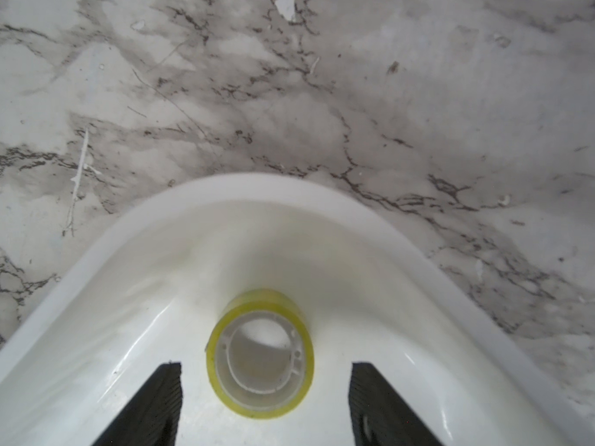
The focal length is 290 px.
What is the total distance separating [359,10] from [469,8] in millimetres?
44

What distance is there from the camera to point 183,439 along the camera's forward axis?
0.121 metres

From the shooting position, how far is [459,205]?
0.129m

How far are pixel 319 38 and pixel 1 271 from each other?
6.70 inches

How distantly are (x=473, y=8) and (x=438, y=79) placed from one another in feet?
0.096

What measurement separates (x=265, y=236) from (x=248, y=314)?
0.104ft

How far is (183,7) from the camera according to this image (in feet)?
0.379

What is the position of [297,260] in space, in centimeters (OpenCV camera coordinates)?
(-0.1, 1.4, 12.3)

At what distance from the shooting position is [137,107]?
0.116 metres

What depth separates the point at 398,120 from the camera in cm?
12.6

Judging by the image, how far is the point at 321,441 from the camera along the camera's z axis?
125mm

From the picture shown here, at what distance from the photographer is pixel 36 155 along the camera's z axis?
0.113 m

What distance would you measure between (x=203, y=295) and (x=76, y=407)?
77 millimetres

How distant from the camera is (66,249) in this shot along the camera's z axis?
11.7 centimetres

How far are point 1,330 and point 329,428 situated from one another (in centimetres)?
15.3

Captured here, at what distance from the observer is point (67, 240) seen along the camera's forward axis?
0.117 metres

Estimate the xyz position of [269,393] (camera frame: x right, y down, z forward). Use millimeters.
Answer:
(-11, 59, 109)

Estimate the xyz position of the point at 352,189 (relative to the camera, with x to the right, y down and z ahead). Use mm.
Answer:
(22, -13, 126)
